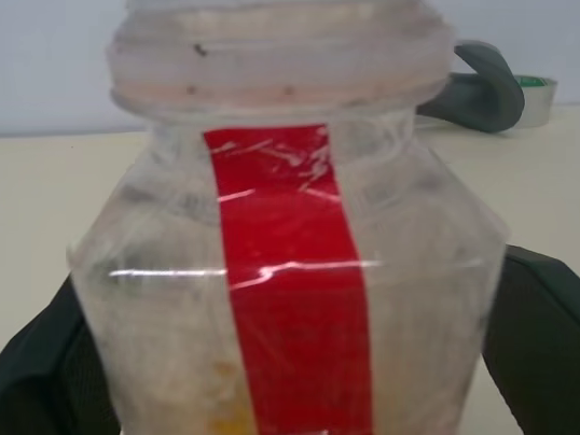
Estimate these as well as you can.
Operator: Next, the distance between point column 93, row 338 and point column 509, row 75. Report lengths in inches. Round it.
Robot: 18 inches
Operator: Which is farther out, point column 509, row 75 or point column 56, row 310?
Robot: point column 509, row 75
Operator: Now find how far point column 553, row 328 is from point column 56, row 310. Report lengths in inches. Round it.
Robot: 3 inches
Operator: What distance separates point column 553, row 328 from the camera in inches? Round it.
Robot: 3 inches
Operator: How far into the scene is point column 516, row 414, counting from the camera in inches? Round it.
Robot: 3 inches
